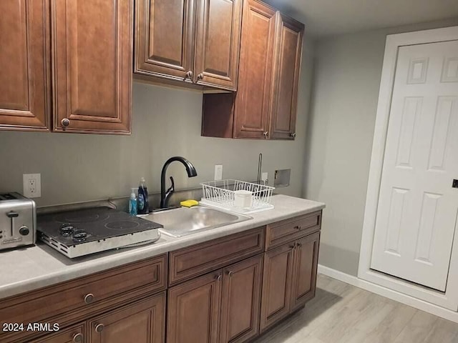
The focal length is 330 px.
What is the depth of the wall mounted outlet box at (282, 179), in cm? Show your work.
Edges: (282, 169), (282, 187)
Real size: about 17.6 cm
Size in pixels = 187 - 169 = 18 px
Distance from the camera = focal length * real size / size in pixels = 330 * 17.6 / 18 = 322.7 cm
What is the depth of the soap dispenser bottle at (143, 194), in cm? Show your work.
Edges: (142, 177), (143, 214)
Real size: about 21.0 cm
Size in pixels = sqrt((143 - 142)^2 + (214 - 177)^2) = 37 px
Distance from the camera = focal length * real size / size in pixels = 330 * 21.0 / 37 = 187.3 cm
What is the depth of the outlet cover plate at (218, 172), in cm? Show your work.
Edges: (219, 164), (217, 180)
Real size: about 12.7 cm
Size in pixels = sqrt((219 - 217)^2 + (180 - 164)^2) = 16 px
Distance from the camera = focal length * real size / size in pixels = 330 * 12.7 / 16 = 261.9 cm
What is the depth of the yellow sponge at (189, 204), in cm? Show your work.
Edges: (179, 203), (198, 203)
Real size: about 12.5 cm
Size in pixels = 198 - 179 = 19 px
Distance from the camera = focal length * real size / size in pixels = 330 * 12.5 / 19 = 217.1 cm
